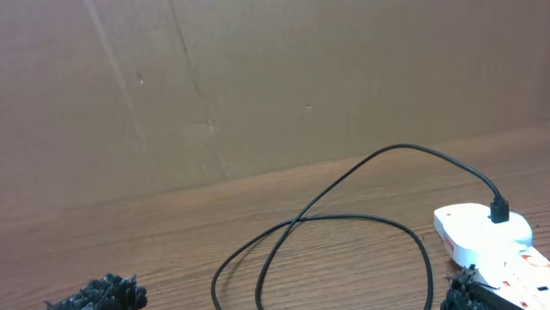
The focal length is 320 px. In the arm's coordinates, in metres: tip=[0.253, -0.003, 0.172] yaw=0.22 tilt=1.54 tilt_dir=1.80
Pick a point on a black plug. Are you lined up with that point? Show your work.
Black plug: at (499, 207)
Spot straight below the gripper: below the image
Gap right in the image ≈ 0.161 m
Gap up in the image ≈ 0.171 m
Image right, in the arm's axes = (cos(yaw), sin(yaw)) = (cos(0.22), sin(0.22)) = (0.976, 0.218)
Image up, in the arm's axes = (-sin(yaw), cos(yaw)) = (-0.218, 0.976)
Move = gap right * image right + gap up * image up = 0.161 * (0.976, 0.218) + 0.171 * (-0.218, 0.976) = (0.120, 0.202) m
New position = tip + move = (0.253, -0.003) + (0.120, 0.202) = (0.373, 0.199) m
Distance to move = sqrt(0.120^2 + 0.202^2) = 0.235 m
Lined up (within 0.02 m)? 0.235 >= 0.02, so no
